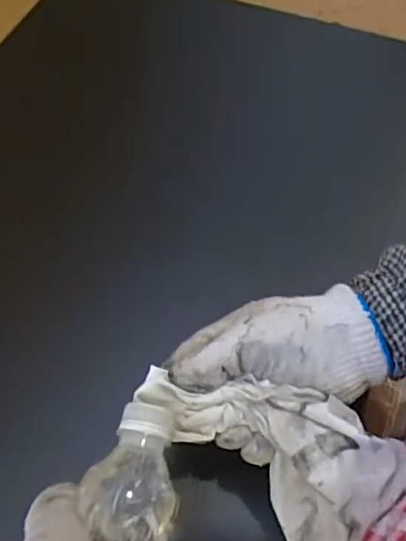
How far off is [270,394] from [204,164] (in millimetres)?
591

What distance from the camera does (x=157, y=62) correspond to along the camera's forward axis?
2.640ft

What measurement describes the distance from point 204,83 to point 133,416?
1.940 ft

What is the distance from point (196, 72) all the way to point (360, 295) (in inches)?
21.24

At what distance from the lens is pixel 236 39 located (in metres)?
0.748

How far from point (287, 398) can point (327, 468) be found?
0.046 m

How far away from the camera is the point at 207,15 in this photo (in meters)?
0.743

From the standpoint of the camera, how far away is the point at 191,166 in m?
0.884

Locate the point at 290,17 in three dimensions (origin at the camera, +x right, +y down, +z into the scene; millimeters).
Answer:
(109, -313, 705)

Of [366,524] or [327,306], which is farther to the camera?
[327,306]

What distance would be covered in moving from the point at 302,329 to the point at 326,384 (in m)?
0.040

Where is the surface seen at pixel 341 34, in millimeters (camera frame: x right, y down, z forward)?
(170, -288, 695)

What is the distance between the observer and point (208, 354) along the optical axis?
348mm

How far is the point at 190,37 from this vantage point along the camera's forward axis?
0.770 m

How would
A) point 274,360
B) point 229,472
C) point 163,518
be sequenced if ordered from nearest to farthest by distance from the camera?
point 163,518, point 274,360, point 229,472

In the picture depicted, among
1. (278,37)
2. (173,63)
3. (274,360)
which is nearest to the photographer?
(274,360)

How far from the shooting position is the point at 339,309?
352 millimetres

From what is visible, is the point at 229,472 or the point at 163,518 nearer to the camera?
the point at 163,518

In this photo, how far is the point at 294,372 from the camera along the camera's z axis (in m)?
0.341

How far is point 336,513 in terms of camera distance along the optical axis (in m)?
0.324

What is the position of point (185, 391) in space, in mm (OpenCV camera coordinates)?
(-10, 73, 346)

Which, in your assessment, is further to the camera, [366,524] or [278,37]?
[278,37]

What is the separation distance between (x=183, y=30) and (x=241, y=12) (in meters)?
0.085
